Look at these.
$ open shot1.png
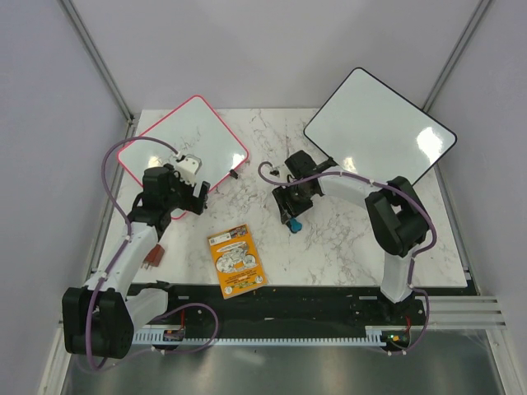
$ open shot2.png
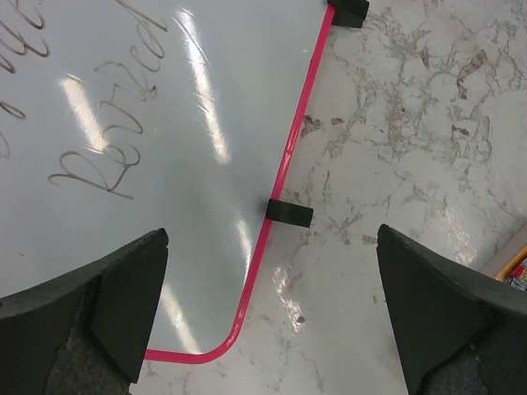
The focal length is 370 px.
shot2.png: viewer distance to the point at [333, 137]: 0.270 m.
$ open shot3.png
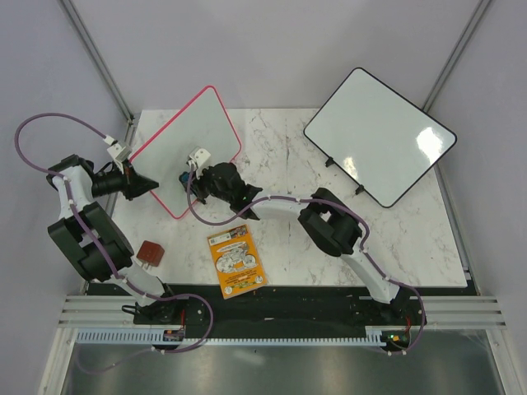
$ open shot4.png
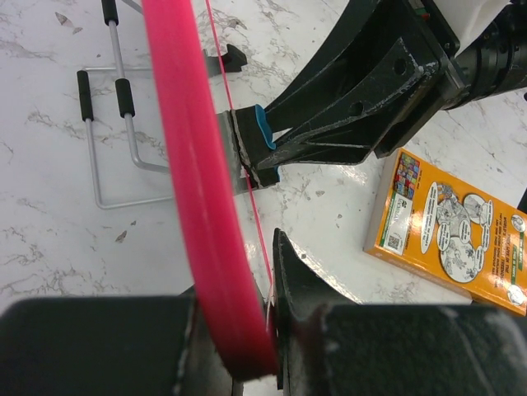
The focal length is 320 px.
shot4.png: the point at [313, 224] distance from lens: 0.350 m.
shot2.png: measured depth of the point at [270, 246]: 0.271 m.
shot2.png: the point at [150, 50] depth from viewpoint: 0.207 m.
